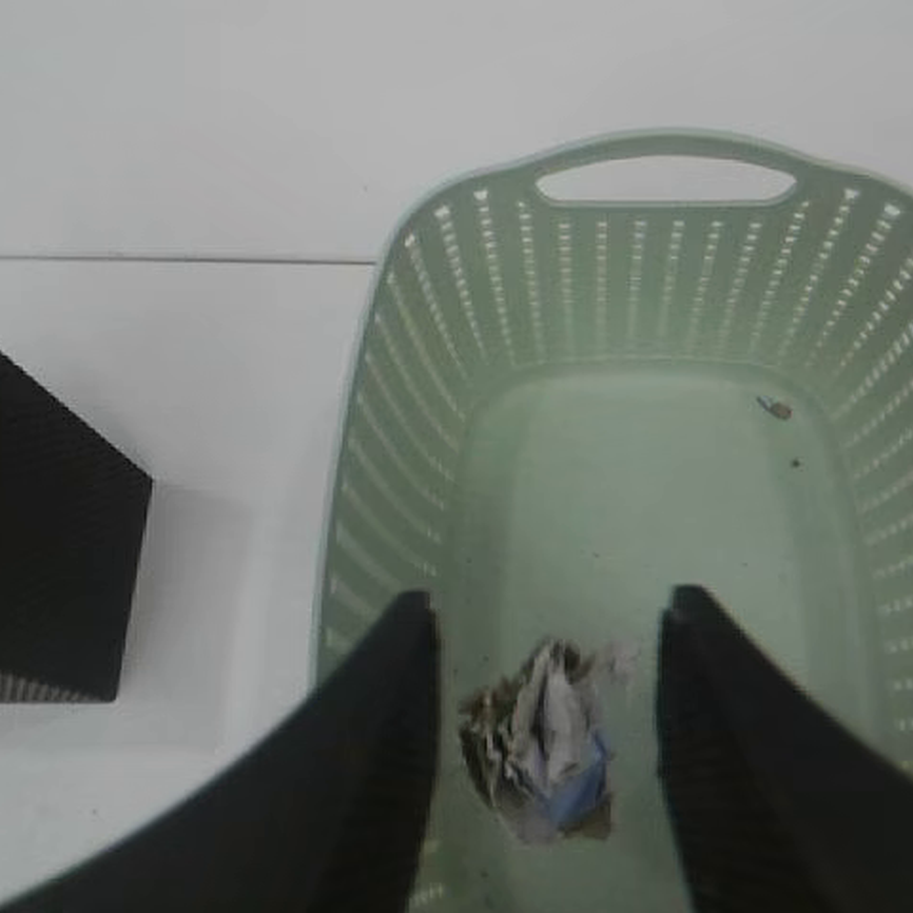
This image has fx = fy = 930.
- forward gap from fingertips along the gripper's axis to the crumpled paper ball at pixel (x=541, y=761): 9.5 centimeters
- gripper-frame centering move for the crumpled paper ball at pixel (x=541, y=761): right 0.1 centimeters, then down 11.8 centimeters
